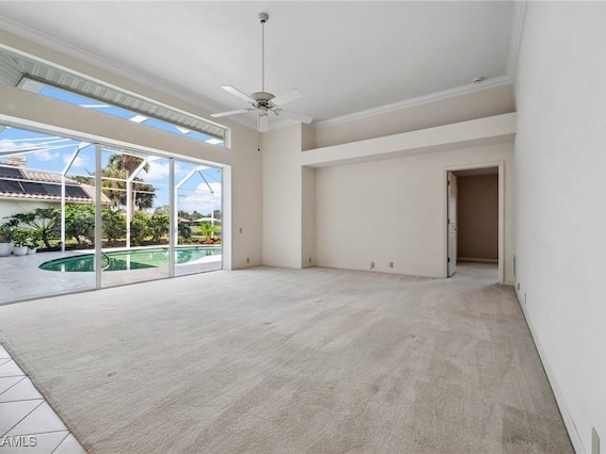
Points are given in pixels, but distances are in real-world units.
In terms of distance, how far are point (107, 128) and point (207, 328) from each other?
12.5 feet

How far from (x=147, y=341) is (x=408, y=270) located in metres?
5.05

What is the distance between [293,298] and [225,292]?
1.19 m

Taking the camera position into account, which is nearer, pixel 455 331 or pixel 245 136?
pixel 455 331

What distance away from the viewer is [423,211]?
19.9 ft

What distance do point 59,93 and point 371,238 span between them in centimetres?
605

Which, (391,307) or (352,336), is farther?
(391,307)

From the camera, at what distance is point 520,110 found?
400cm

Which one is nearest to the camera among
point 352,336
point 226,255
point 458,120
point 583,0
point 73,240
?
point 583,0

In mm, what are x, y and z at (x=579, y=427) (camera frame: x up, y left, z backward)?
(-968, -1333, -1420)

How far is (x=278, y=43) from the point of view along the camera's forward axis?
416 centimetres

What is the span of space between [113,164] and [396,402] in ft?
18.4

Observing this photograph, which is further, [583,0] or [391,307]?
[391,307]

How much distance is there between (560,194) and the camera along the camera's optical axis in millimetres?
1822

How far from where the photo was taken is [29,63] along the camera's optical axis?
4114 millimetres

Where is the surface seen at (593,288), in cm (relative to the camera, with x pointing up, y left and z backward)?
(-27, -126, -128)

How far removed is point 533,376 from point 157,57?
19.3ft

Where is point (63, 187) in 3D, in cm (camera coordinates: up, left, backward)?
(62, 374, -464)

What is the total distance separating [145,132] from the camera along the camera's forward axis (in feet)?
17.5

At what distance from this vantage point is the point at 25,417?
1.73 meters

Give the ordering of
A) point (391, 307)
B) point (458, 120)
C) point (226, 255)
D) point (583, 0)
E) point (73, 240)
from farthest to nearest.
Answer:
point (226, 255), point (458, 120), point (73, 240), point (391, 307), point (583, 0)

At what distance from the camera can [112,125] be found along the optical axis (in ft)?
15.9

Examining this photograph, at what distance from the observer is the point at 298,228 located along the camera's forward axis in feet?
23.4
